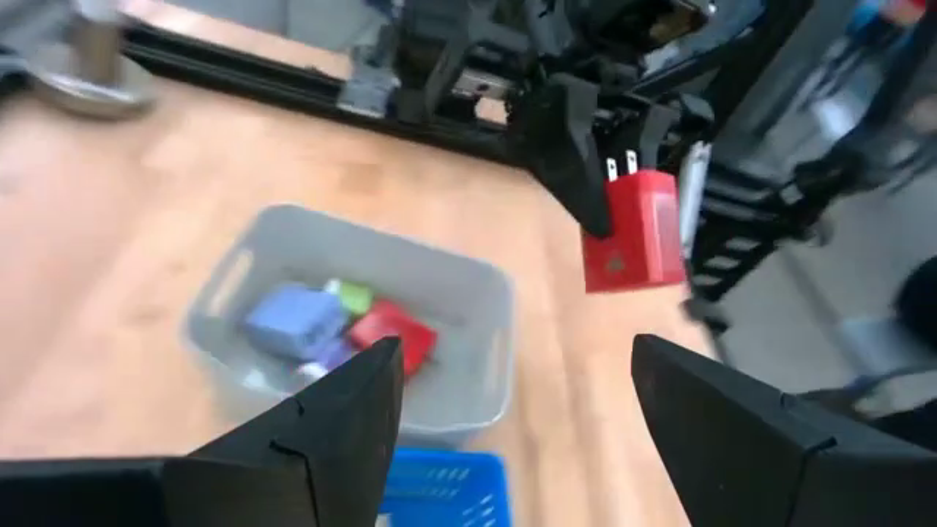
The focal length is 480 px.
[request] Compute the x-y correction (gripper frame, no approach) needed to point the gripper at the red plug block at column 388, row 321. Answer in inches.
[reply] Move 3.0 inches left and 4.2 inches down.
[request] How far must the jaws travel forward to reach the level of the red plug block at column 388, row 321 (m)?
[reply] The red plug block at column 388, row 321: 0.232 meters.
